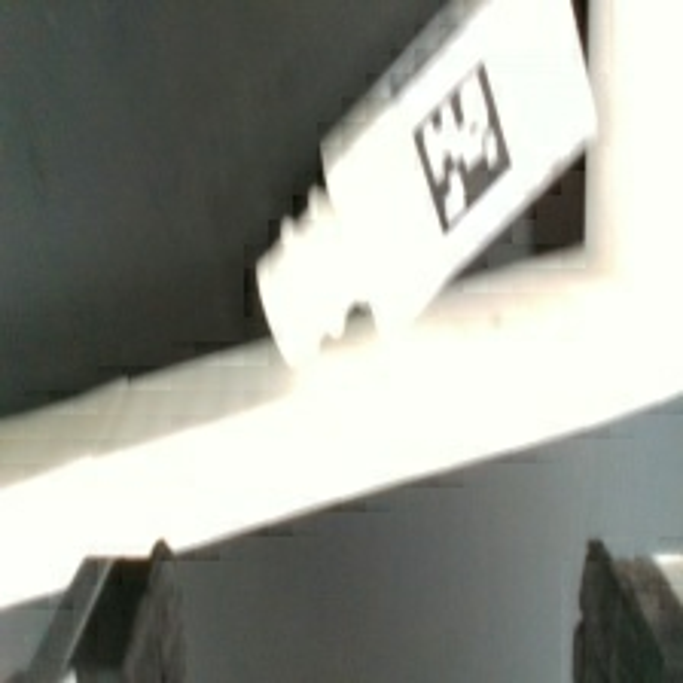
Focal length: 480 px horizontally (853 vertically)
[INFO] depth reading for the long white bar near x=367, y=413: 0.129 meters
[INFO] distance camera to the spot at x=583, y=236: 0.157 meters
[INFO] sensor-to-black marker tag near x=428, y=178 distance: 0.121 meters
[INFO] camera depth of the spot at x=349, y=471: 0.131 meters
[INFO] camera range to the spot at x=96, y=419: 0.142 meters
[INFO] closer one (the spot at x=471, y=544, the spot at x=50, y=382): The spot at x=50, y=382
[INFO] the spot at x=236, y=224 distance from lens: 0.148 meters
